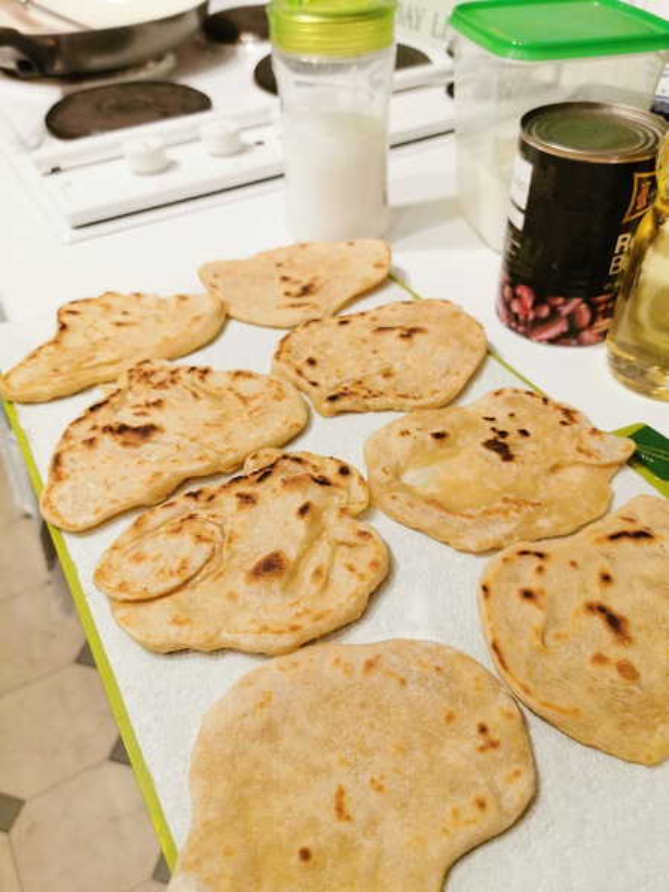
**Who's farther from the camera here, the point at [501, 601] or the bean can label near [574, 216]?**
In this photo, of the point at [501, 601] and the bean can label near [574, 216], the more distant one is the bean can label near [574, 216].

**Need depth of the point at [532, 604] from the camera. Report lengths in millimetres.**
From where the picture was taken, the point at [532, 604] is about 454 millimetres away.

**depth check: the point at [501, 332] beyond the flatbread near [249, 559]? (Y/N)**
Y

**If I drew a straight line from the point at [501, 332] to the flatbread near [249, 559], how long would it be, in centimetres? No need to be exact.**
distance from the point at [501, 332] to the flatbread near [249, 559] is roughly 21 centimetres

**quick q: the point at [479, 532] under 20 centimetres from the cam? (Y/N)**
N

